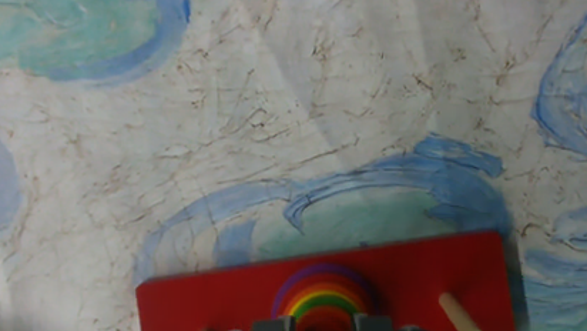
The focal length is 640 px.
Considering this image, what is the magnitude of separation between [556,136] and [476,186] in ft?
0.155

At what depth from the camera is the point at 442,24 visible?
317mm

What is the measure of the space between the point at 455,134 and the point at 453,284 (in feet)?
0.243

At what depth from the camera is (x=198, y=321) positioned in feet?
1.046

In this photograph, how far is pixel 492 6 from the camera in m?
0.315

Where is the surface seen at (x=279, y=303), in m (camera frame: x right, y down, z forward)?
(-0.006, 0.066, 0.310)

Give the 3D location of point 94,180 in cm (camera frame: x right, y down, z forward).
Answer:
(-9.8, 0.7, 32.7)

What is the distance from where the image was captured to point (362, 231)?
12.73 inches

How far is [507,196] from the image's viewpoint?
1.045 ft

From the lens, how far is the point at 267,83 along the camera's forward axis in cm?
32.2

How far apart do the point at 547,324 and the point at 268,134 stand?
170mm

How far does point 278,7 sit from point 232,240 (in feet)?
0.388

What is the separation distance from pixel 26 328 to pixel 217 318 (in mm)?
95

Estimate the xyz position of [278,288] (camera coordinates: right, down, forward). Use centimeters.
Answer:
(-0.7, 6.0, 31.6)

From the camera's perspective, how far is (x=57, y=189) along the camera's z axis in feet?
1.074

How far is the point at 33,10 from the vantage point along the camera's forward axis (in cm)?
32.5

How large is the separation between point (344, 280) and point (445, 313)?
5.4 cm

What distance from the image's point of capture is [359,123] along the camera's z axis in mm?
321
